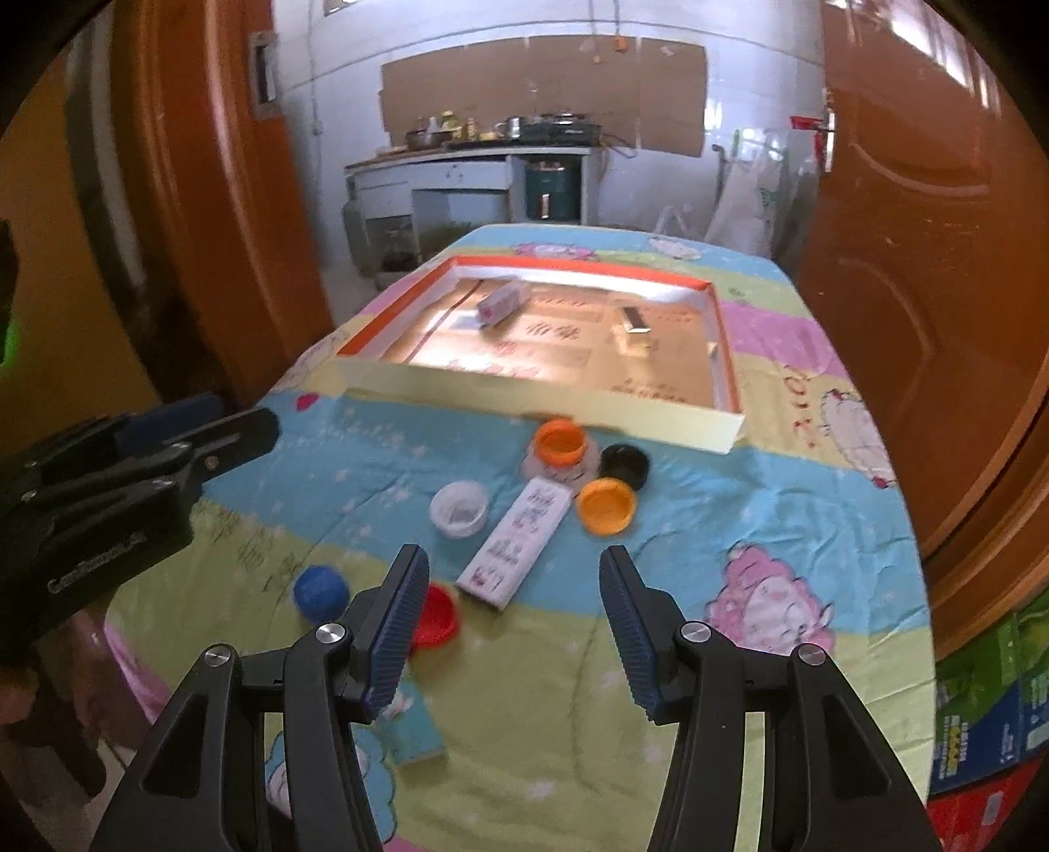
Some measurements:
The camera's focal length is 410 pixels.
3D dist the red lid at (435,615) to the white lid at (459,510) - 6 centimeters
the long white carton at (516,544)–the black lid at (625,464) distance - 8 centimeters
the light blue box depth estimate - 14 centimeters
farther from camera (the orange lid at (559,443) vs the red lid at (435,615)) - The orange lid
depth of the black lid at (625,464) - 23 centimeters
the blue lid at (320,592)/the white lid at (459,510) closer to camera - The blue lid
